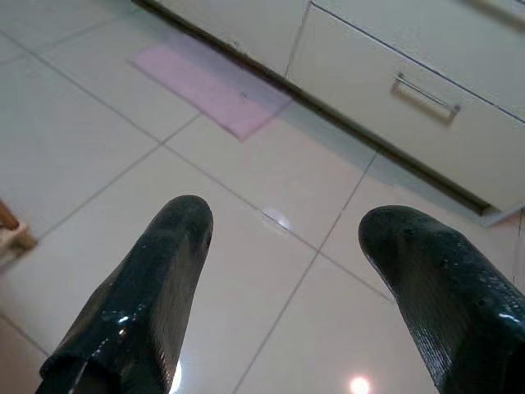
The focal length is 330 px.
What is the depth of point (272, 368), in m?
0.649
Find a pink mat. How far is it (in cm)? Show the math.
Position in the image: (208, 87)
Edge pixels: (152, 47), (268, 121)
Span in the image = sqrt((268 - 152)**2 + (121 - 47)**2) = 138 px
Real span ~ 42.4 cm
Distance = focal length * real span / span in the image = 330 * 42.4 / 138 = 101.4 cm
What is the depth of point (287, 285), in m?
0.750
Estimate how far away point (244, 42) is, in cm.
100.1
